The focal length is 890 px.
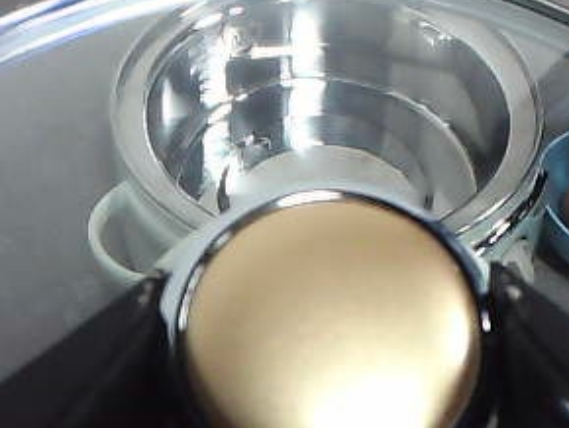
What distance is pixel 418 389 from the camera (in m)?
0.106

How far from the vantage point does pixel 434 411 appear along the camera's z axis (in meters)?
0.105

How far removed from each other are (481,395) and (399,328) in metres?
0.013

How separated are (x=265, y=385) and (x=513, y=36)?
14.3 centimetres

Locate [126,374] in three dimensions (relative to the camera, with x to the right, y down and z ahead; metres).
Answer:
(-0.018, 0.018, 0.105)

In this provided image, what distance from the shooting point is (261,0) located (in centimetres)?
21.4

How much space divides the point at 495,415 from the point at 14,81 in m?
0.142

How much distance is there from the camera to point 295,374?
0.107 m

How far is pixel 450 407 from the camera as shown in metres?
0.105

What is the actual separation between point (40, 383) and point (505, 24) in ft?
0.526

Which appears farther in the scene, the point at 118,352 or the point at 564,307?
the point at 564,307

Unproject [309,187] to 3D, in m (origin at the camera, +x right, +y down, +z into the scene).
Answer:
(0.003, -0.004, 0.118)

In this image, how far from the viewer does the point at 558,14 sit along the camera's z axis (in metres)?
0.215

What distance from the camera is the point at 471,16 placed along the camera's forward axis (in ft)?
0.719

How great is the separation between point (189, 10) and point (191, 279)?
11.7cm

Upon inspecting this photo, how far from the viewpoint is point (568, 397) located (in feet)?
0.307

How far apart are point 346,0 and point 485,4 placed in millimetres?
35

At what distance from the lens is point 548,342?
0.338 feet

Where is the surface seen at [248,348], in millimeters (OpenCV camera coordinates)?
(-4, 16, 108)

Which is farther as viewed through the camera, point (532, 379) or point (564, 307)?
point (564, 307)
